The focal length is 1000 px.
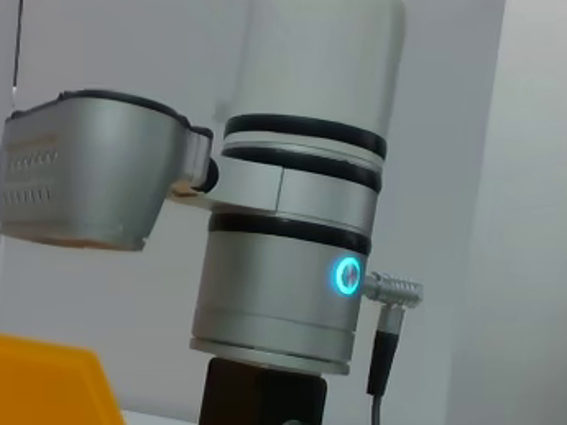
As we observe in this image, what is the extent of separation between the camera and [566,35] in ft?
8.67

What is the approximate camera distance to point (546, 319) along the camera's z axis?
2.65 meters

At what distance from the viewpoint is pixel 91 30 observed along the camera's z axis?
2.859 feet

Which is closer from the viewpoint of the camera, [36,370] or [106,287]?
[36,370]

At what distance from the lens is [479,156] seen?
2.712 feet

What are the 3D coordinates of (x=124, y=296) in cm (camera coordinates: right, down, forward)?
(-14.0, 7.3, 87.0)

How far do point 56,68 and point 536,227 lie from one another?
197.5 centimetres

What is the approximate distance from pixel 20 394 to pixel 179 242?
34.7 centimetres

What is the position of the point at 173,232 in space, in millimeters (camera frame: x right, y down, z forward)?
(-95, 17, 861)

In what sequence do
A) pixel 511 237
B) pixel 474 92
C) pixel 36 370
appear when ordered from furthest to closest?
pixel 511 237 > pixel 474 92 > pixel 36 370

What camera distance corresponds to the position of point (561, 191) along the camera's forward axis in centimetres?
264.4

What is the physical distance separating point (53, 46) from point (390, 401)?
422 millimetres

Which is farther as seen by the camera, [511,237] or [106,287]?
[511,237]

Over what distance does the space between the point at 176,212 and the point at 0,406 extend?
35.3 cm

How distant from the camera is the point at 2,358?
52.7 cm

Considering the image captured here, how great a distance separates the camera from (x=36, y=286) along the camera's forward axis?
0.88 meters

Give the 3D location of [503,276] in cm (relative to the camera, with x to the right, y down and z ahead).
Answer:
(56.6, 16.9, 267.5)

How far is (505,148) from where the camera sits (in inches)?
105.17

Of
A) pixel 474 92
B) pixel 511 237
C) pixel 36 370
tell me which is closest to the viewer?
pixel 36 370

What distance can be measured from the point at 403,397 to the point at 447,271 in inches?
4.36

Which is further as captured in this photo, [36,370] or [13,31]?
[13,31]

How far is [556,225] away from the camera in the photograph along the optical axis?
2.65 metres

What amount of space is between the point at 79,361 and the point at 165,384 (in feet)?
1.16
